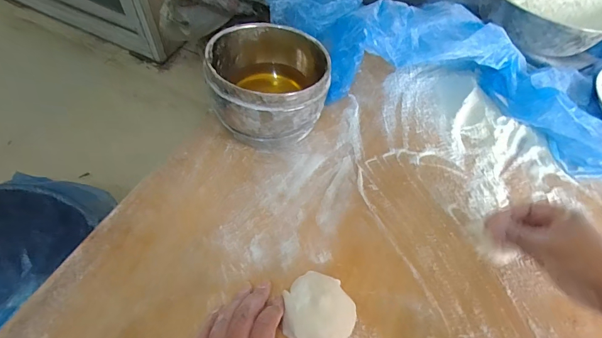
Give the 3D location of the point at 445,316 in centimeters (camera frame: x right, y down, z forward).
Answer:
(15.7, 16.0, 40.5)

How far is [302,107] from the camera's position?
444 millimetres

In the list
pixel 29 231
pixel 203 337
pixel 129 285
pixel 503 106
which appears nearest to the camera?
pixel 203 337

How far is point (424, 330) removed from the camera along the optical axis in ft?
1.30

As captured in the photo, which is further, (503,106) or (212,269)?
(503,106)

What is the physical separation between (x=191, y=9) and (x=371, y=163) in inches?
21.18

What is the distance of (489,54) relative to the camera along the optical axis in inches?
20.30

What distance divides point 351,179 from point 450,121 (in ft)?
0.61

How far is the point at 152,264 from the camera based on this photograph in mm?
425

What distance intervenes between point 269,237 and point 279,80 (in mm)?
230

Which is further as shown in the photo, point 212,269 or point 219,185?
point 219,185

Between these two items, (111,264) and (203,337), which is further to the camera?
(111,264)

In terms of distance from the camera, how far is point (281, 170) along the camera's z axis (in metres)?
0.50

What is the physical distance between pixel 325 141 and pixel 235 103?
0.493 feet

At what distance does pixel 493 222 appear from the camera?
40.1 centimetres

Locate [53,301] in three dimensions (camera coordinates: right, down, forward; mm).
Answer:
(-265, 142, 398)

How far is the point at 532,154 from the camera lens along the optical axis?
1.734 feet

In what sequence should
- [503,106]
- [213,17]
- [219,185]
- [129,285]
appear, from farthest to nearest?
[213,17] > [503,106] > [219,185] > [129,285]

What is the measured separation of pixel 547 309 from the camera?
0.41 meters

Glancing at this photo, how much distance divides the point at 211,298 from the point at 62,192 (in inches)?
14.66

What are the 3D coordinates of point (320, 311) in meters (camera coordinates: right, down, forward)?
(0.020, 0.144, 0.375)

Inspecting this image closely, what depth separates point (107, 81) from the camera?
3.175 ft

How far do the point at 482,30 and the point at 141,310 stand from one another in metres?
0.56
